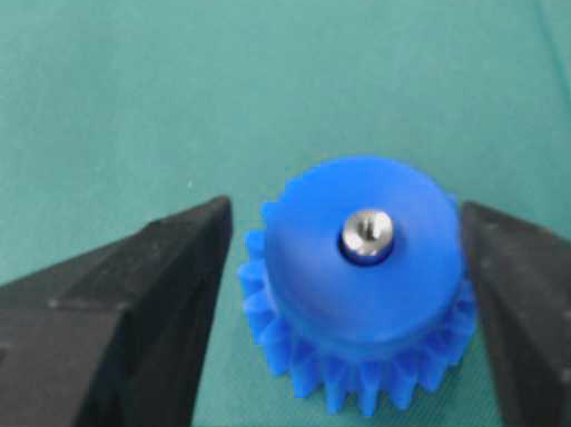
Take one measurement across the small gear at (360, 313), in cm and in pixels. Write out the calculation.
Real size ≈ 6.8 cm
Edge pixels: (332, 161), (377, 403)
Size in pixels = √((377 - 332)² + (403 - 161)²) = 246 px
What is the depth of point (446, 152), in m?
0.24
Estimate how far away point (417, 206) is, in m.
0.18
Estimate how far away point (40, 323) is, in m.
0.09
